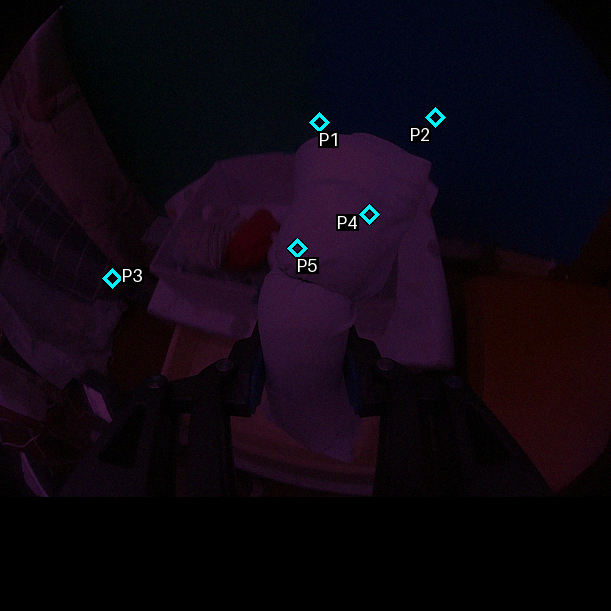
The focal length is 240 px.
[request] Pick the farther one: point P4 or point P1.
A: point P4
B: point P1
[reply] B
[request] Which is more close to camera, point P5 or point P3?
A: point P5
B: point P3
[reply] A
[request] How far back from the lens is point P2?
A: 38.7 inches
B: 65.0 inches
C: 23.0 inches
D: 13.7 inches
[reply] D
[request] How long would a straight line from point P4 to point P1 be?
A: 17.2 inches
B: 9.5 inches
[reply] A
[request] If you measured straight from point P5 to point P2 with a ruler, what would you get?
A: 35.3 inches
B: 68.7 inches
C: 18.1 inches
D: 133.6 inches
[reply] C
